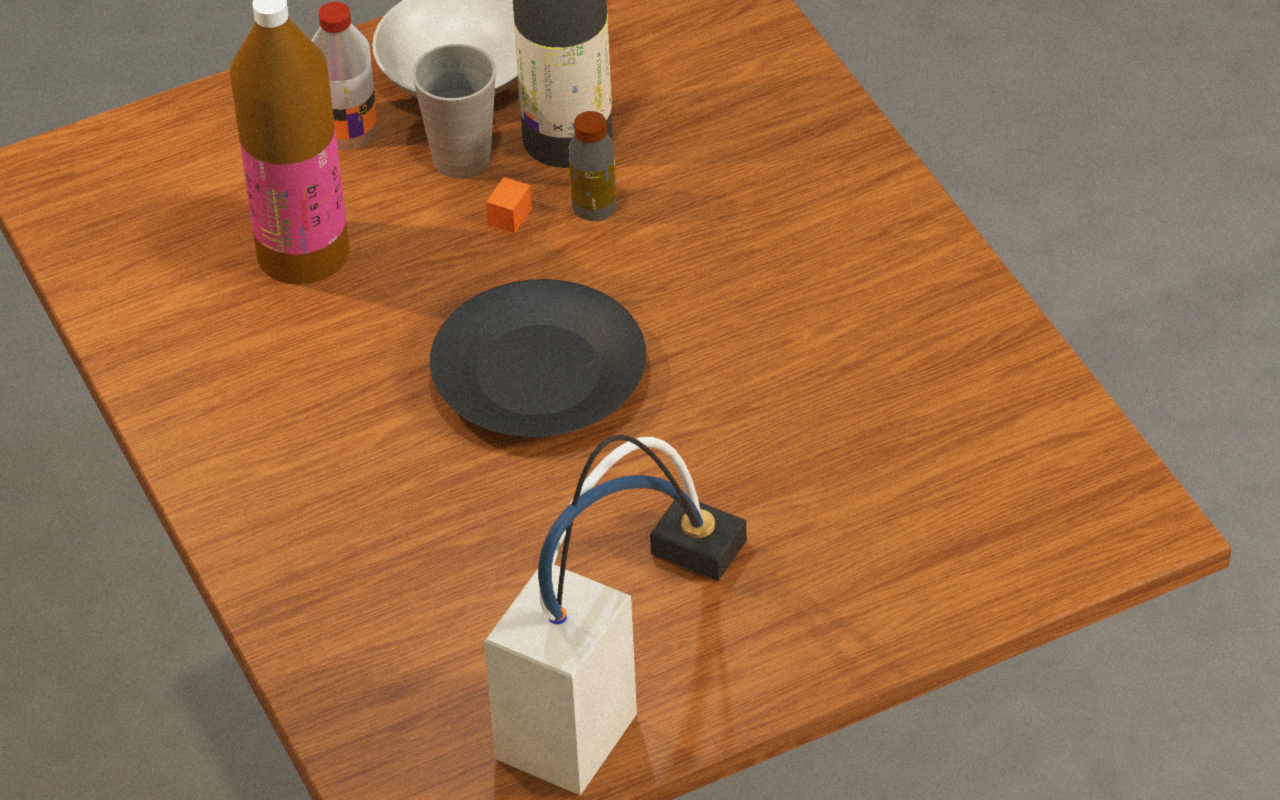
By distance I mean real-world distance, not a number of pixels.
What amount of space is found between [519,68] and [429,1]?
21.8 centimetres

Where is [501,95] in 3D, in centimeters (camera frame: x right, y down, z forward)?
(-13.6, -29.9, 374.2)

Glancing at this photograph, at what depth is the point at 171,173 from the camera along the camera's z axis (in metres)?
3.68

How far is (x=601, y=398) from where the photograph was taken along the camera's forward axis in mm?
3448

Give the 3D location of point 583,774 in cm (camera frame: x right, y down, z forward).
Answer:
(-4.7, 30.9, 314.5)

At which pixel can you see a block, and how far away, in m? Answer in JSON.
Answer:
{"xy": [509, 205], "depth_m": 3.593}

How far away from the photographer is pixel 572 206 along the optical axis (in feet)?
11.90

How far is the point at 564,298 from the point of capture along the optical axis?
138.95 inches

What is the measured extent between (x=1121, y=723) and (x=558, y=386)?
109.1 cm

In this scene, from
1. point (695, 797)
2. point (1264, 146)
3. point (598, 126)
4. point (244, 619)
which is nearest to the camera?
point (244, 619)

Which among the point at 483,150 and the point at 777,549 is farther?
the point at 483,150

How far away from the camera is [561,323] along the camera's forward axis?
3.52 metres

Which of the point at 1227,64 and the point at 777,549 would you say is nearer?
the point at 777,549

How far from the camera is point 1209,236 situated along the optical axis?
4807 mm

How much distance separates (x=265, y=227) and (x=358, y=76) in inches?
7.78

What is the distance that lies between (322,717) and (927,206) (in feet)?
2.65

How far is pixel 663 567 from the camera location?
3324mm

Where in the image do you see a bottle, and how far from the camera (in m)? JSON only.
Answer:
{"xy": [592, 168], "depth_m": 3.568}

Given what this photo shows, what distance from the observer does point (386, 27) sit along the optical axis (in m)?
3.76
